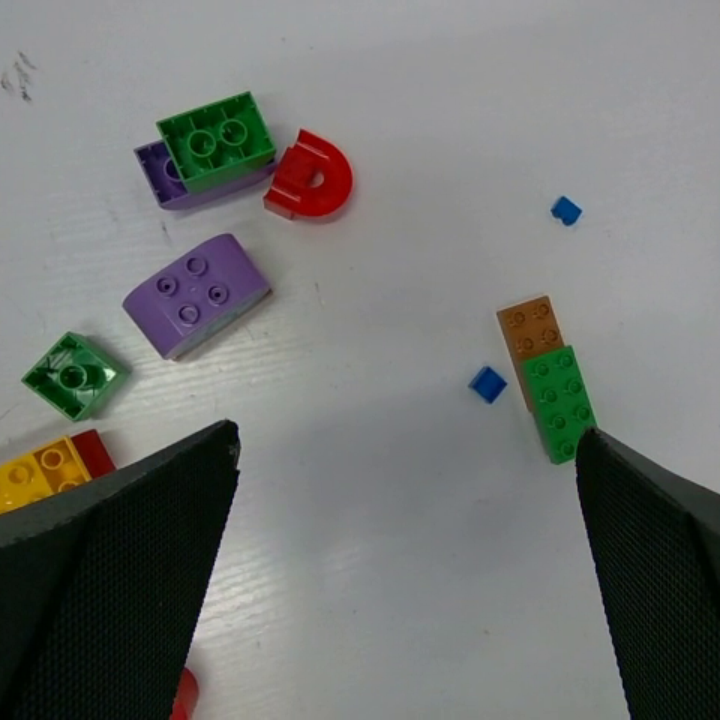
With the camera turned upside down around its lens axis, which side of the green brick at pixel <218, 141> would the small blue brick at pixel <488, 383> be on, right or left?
Left.
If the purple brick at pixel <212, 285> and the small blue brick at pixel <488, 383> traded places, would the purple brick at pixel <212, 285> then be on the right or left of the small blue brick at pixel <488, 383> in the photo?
Right.
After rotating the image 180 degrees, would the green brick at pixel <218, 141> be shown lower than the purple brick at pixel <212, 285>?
Yes.
